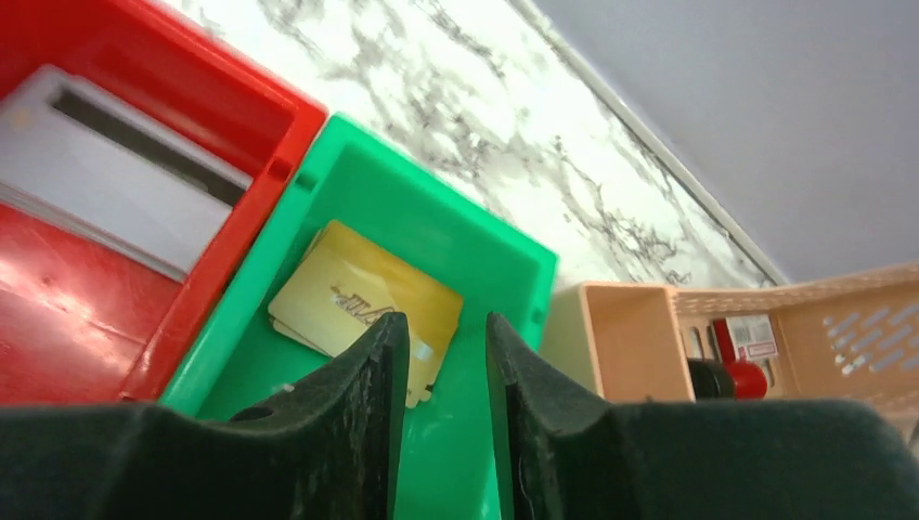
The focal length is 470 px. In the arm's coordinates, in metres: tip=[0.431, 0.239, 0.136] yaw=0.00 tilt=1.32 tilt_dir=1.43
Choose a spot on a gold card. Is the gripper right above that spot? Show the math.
Gold card: pixel (352, 284)
Where the gripper would land: (355, 375)
Gap right in the image: about -0.009 m
Gap up in the image: about 0.042 m
Image right, in the arm's axes = (cos(yaw), sin(yaw)) = (cos(0.00), sin(0.00)) = (1.000, 0.000)
Image up, in the arm's axes = (-sin(yaw), cos(yaw)) = (0.000, 1.000)
Move = gap right * image right + gap up * image up = -0.009 * (1.000, 0.000) + 0.042 * (0.000, 1.000) = (-0.009, 0.042) m
Target = tip + move = (0.431, 0.239) + (-0.009, 0.042) = (0.422, 0.281) m
Distance to move = sqrt((-0.009)^2 + 0.042^2) = 0.043 m
Lined up (within 0.02 m)? 0.043 >= 0.02, so no
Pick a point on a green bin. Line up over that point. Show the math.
Green bin: pixel (359, 184)
Where the gripper would land: (355, 375)
Gap right in the image: about -0.021 m
Gap up in the image: about 0.071 m
Image right, in the arm's axes = (cos(yaw), sin(yaw)) = (cos(0.00), sin(0.00)) = (1.000, 0.000)
Image up, in the arm's axes = (-sin(yaw), cos(yaw)) = (0.000, 1.000)
Move = gap right * image right + gap up * image up = -0.021 * (1.000, 0.000) + 0.071 * (0.000, 1.000) = (-0.021, 0.071) m
Target = tip + move = (0.431, 0.239) + (-0.021, 0.071) = (0.410, 0.310) m
Distance to move = sqrt((-0.021)^2 + 0.071^2) = 0.074 m
Lined up already (within 0.02 m)? 0.074 >= 0.02, so no
